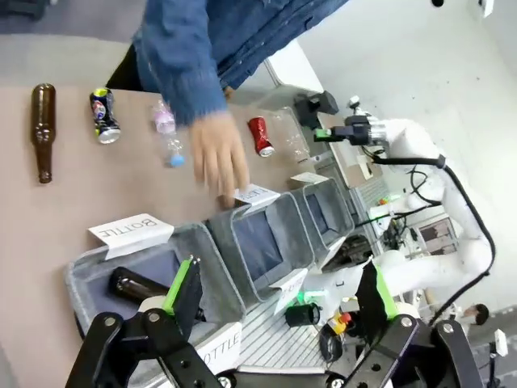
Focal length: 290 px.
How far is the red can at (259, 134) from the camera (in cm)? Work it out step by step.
Actual span ≈ 13.4 cm
Edge pixels: (254, 118), (267, 156)
Span in the image = √((267 - 254)² + (156 - 118)²) = 40 px
Distance = focal length · actual span / span in the image = 290 · 13.4 / 40 = 97.2 cm
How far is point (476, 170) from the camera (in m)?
2.759
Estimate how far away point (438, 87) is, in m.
2.873
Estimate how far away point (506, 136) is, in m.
2.456
